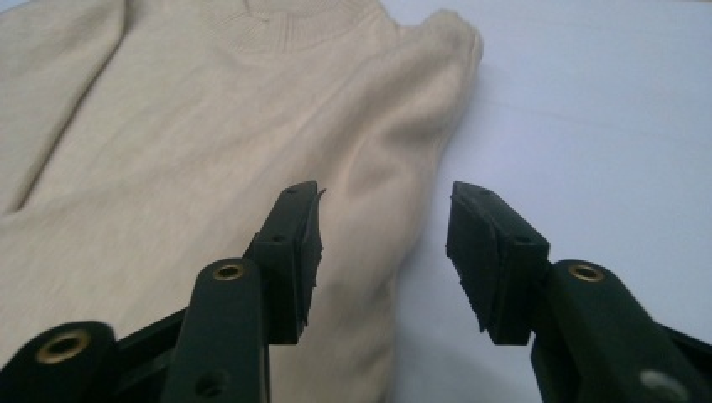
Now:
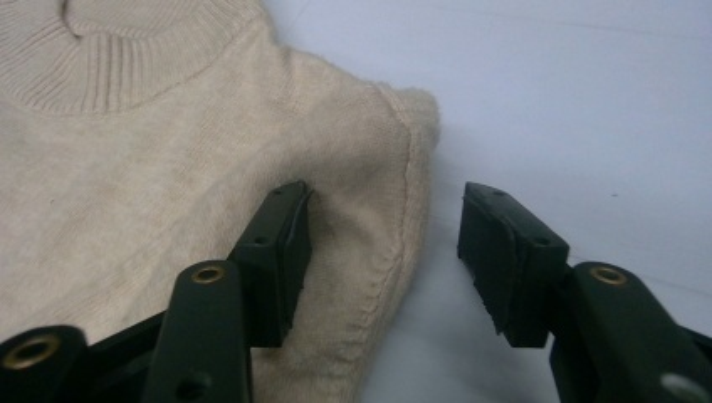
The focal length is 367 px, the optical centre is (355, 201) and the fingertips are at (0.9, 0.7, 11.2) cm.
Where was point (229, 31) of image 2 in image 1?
[361, 13]
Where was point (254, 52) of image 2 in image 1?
[377, 24]
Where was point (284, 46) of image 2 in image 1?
[395, 22]
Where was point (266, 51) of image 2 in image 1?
[385, 23]
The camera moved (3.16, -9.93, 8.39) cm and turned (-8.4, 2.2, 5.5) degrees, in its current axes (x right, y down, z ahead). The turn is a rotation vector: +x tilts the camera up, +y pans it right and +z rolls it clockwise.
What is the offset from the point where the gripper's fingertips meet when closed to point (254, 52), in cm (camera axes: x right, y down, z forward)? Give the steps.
Same point in image 1: (377, 24)
Lens distortion: small
Without the rotation = (377, 24) rotated by (8.4, -2.2, -5.5) degrees = (343, -48)
Disparity in y = -48 - 52 = -100 px
Pixels from centre = -48 - 201 = -249 px
Depth = (focal length × move down - pixels from centre × move ahead) / disparity = (367 × (-9.93) - (-249) × 8.39) / (-100) = (-3644.31 - (-2089.11)) / (-100) = -1555.2 / (-100) = 15.6 cm
Right of the camera = (x - centre x) × depth / focal length = (254 - 355) × 15.6 / 367 = -4.3 cm
Down from the camera = (y - centre y) × depth / focal length = (52 - 201) × 15.6 / 367 = -6.3 cm
Offset = (right, down, depth) - fingertips = (-4.3, -6.3, 15.6) - (0.9, 0.7, 11.2) = (-5.2, -7.0, 4.4) cm
Between the fingers? no
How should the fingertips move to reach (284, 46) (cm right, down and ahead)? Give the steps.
Same point in image 1: (395, 22)
Lens distortion: small
Without the rotation = (395, 22) rotated by (8.4, -2.2, -5.5) degrees = (362, -52)
Disparity in y = -52 - 46 = -98 px
Pixels from centre = -52 - 201 = -253 px
Depth = (focal length × move down - pixels from centre × move ahead) / disparity = (367 × (-9.93) - (-253) × 8.39) / (-98) = (-3644.31 - (-2122.67)) / (-98) = -1521.64 / (-98) = 15.5 cm
Right of the camera = (x - centre x) × depth / focal length = (284 - 355) × 15.5 / 367 = -3.0 cm
Down from the camera = (y - centre y) × depth / focal length = (46 - 201) × 15.5 / 367 = -6.5 cm
Offset = (right, down, depth) - fingertips = (-3.0, -6.5, 15.5) - (0.9, 0.7, 11.2) = (-3.9, -7.2, 4.3) cm
Between the fingers? no
